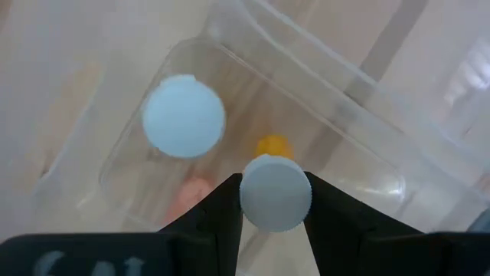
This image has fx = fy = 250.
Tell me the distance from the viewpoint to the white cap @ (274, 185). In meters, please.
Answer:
Around 0.08 m.
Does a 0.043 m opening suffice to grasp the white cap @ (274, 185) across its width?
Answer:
yes
